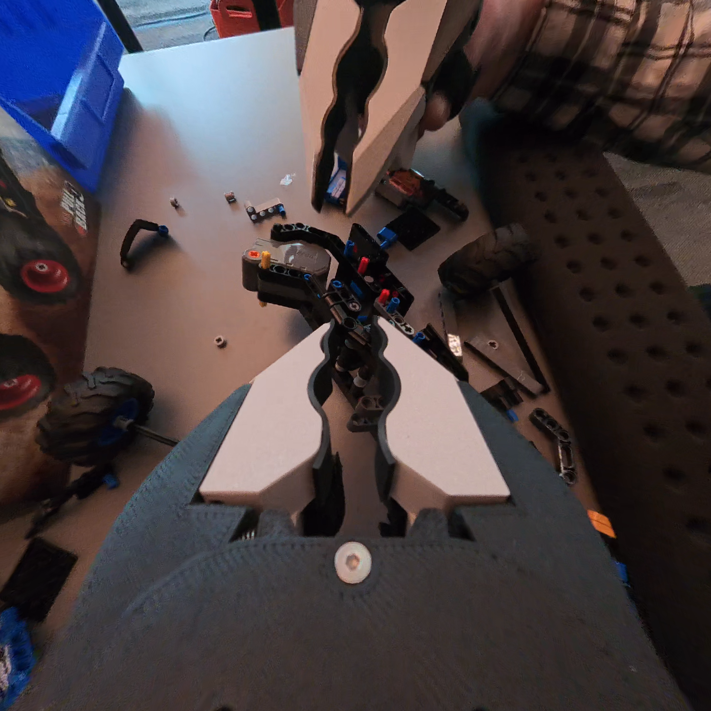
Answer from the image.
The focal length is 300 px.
please estimate depth for the thin black axle at pixel <153, 434>
Roughly is fine. Reply in plain English. -> The thin black axle at pixel <153, 434> has a depth from the camera of 18 centimetres.
Checking: how far is the grey table at pixel <200, 126> from my camera right now? Roughly is fine. Reply in plain English. -> Relative to the camera, the grey table at pixel <200, 126> sits at a depth of 32 centimetres.
Depth of the plaid sleeve at pixel <616, 69> from the viewer? Roughly is fine. Reply in plain English. -> The plaid sleeve at pixel <616, 69> sits 20 centimetres from the camera.
In this picture, how far from the camera is the black perforated mat at pixel <616, 308>? Roughly is fine. Reply in plain English. -> In this image, the depth of the black perforated mat at pixel <616, 308> is roughly 18 centimetres.
How far apart, point to point, are the blue plastic bin at pixel <57, 77> and the thin black axle at pixel <153, 434>? Roughly is fine. Reply in plain English. -> Taking depth into account, the blue plastic bin at pixel <57, 77> and the thin black axle at pixel <153, 434> are 46 centimetres apart.
Of the small grey bush at pixel <219, 340> and the grey motor block at pixel <307, 269>, which lies nearer to the camera? Reply in plain English. -> Out of the small grey bush at pixel <219, 340> and the grey motor block at pixel <307, 269>, closest to the camera is the grey motor block.
Does the blue plastic bin at pixel <57, 77> sit beyond the 70 centimetres mark from the camera? -> No
